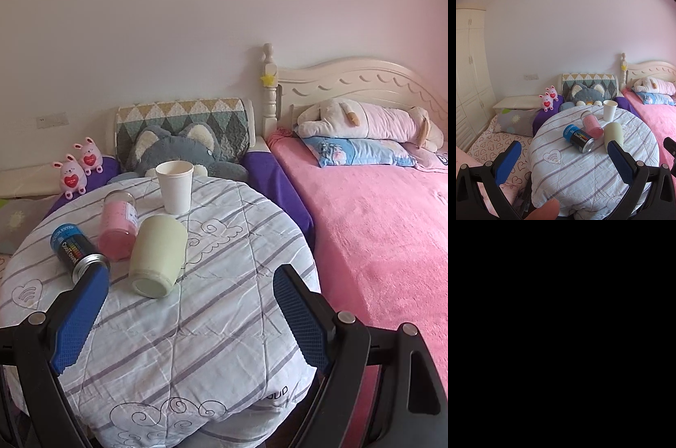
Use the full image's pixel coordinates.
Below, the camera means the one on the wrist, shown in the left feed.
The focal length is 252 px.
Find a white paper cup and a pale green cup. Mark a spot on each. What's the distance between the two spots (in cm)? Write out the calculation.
White paper cup: at (175, 186), depth ≈ 47.6 cm
Pale green cup: at (159, 257), depth ≈ 32.9 cm
Gap in the image plane ≈ 10.3 cm
Depth gap = 47.6 - 32.9 = 14.7 cm
Total distance = √(gap in the image plane² + depth gap²) = √(10.3² + 14.7²) = 17.9 cm
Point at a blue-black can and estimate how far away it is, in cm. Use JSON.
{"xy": [75, 251], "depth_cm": 33.8}
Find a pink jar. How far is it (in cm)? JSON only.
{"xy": [116, 227], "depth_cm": 38.5}
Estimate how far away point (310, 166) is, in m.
0.992
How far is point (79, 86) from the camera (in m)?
1.295
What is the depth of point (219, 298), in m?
0.325
